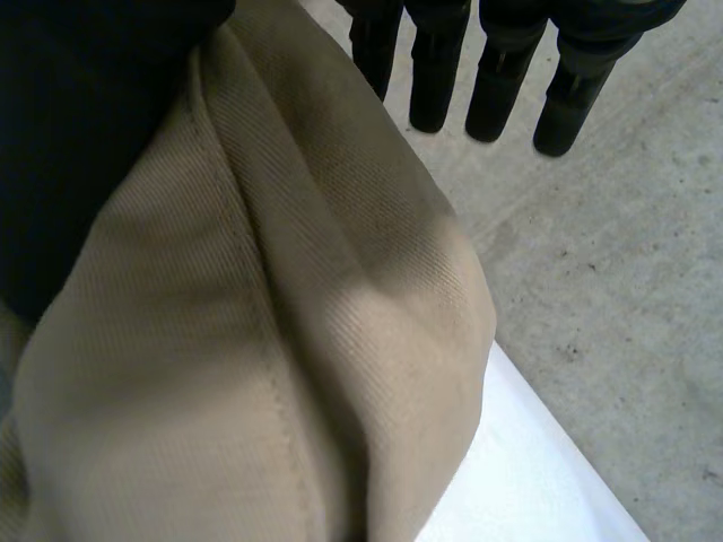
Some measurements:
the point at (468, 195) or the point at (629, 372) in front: The point at (629, 372).
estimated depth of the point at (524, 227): 25.4in.
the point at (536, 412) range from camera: 20.0in.
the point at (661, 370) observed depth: 22.2in.
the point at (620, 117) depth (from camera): 23.9in.
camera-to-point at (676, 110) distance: 22.9in.
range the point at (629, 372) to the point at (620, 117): 13.5in.
